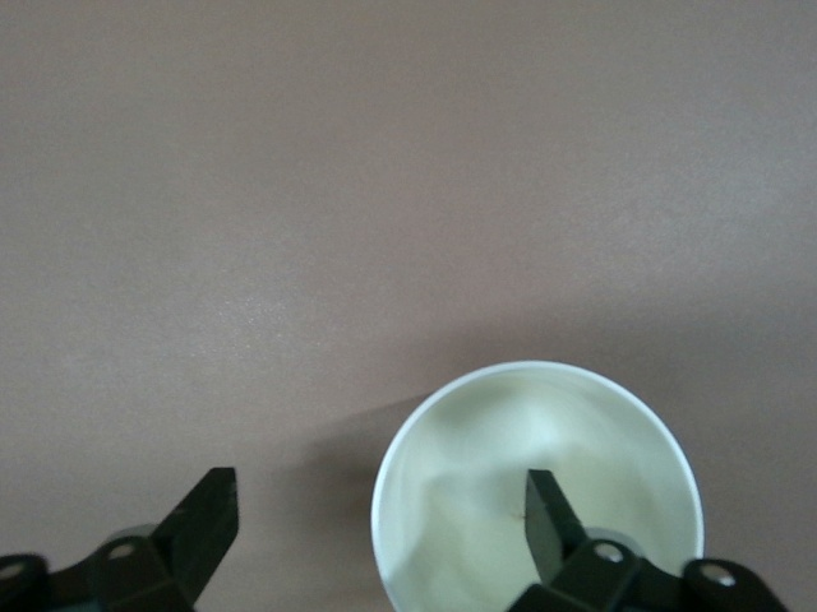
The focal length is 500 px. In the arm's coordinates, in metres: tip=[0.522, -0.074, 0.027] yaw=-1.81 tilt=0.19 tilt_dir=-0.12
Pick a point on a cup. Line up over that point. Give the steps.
Cup: pixel (511, 473)
Where the gripper would land: (381, 498)
Gap right in the picture ≈ 0.048 m
Gap up in the picture ≈ 0.000 m
Picture right, in the arm's axes = (cos(yaw), sin(yaw)) = (cos(-1.81), sin(-1.81)) = (-0.237, -0.972)
Picture up, in the arm's axes = (-sin(yaw), cos(yaw)) = (0.972, -0.237)
Move = gap right * picture right + gap up * picture up = 0.048 * (-0.237, -0.972) + 0.000 * (0.972, -0.237) = (-0.011, -0.047) m
New position = tip + move = (0.522, -0.074) + (-0.011, -0.047) = (0.511, -0.121) m
Length of the move = sqrt((-0.011)^2 + (-0.047)^2) = 0.048 m
Already lined up (within 0.02 m)? 0.048 >= 0.02, so no
